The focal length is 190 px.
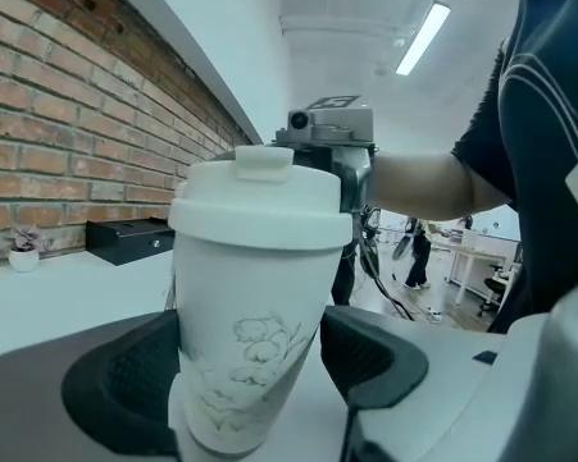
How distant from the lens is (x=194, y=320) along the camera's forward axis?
65 millimetres

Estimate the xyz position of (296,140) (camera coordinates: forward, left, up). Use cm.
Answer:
(18.2, -1.0, 9.0)

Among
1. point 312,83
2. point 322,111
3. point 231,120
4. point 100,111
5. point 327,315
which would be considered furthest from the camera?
point 312,83

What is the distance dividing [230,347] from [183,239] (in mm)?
43

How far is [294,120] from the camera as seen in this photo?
17.9cm

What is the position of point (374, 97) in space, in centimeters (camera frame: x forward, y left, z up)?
(285.8, -156.2, 221.6)

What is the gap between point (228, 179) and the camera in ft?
0.18

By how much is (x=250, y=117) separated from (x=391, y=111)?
3.16 meters

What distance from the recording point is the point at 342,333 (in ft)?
0.25

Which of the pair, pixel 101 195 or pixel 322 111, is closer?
pixel 322 111

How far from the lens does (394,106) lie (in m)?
2.91

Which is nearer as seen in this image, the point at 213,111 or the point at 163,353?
the point at 163,353

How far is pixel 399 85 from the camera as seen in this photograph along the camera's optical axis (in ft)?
8.81

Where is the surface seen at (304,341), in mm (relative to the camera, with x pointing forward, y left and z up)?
(77, -8, -46)

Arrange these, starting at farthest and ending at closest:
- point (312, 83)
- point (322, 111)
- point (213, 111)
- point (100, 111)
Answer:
point (312, 83), point (213, 111), point (100, 111), point (322, 111)

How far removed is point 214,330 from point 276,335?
2.2cm

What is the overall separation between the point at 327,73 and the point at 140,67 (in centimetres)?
297.4

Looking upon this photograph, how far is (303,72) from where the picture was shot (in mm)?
2423

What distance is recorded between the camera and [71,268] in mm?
232

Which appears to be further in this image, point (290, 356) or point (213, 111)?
point (213, 111)

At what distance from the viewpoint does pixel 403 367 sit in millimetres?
48

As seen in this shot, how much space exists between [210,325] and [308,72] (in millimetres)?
3386

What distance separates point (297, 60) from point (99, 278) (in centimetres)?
317.0
